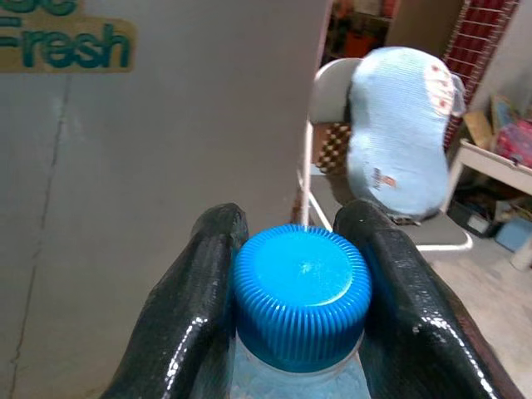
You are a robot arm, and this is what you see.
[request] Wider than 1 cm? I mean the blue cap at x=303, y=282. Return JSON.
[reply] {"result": true}
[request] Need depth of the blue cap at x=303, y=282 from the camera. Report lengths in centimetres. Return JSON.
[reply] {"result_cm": 6.7}
